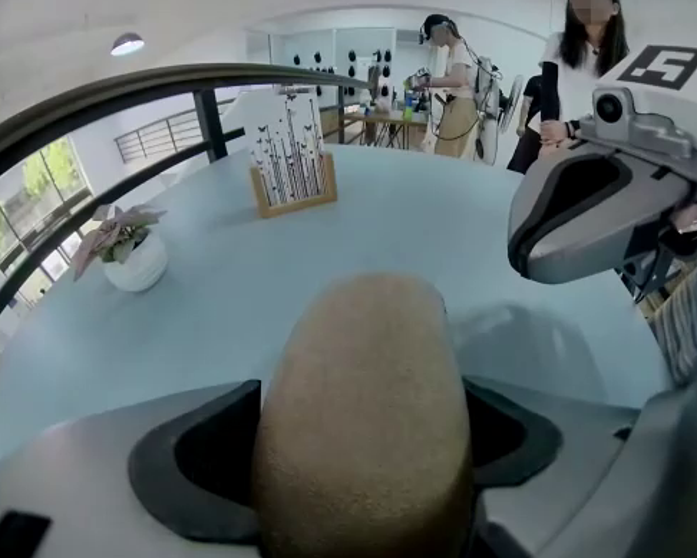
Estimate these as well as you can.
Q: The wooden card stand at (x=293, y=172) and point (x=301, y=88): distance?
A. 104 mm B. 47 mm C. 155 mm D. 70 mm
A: A
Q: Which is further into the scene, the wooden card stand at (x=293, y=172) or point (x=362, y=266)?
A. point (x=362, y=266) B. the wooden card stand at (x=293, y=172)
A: B
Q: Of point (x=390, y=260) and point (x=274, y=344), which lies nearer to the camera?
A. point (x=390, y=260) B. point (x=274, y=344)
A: B
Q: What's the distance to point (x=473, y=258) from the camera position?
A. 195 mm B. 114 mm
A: A
